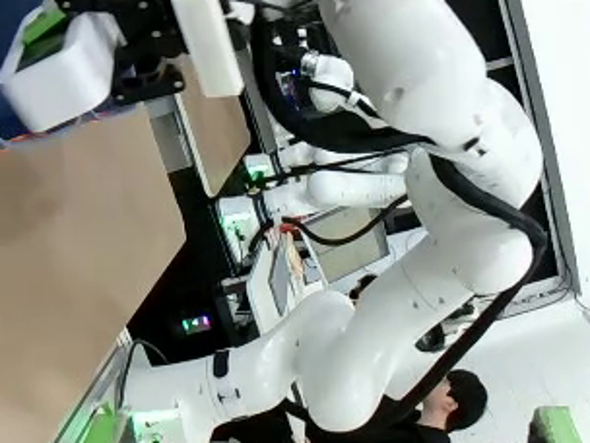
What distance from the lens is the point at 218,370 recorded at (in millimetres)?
1057

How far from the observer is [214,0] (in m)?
0.425

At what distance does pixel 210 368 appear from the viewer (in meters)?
1.066

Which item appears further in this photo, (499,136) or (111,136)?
(111,136)

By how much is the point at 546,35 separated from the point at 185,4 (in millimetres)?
3362

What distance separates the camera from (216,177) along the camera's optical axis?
81.39 inches

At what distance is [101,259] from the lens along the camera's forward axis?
78.6 cm

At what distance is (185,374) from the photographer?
106.4cm

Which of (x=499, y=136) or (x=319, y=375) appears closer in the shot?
(x=499, y=136)

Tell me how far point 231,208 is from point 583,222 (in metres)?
2.230

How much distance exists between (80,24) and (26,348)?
274mm

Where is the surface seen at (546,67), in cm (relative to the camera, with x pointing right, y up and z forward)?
(129.2, 79.8, 341.6)

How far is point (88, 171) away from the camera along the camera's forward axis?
32.31 inches

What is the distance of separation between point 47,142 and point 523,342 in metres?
3.251

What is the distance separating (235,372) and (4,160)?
1.785 ft

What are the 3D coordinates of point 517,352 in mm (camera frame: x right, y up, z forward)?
(1147, -676, 3476)

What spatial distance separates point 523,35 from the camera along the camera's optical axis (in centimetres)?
345.4

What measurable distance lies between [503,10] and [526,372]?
186.8cm

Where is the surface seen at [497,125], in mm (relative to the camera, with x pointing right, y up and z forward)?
(172, 82, 579)

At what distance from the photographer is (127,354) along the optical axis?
3.706 ft
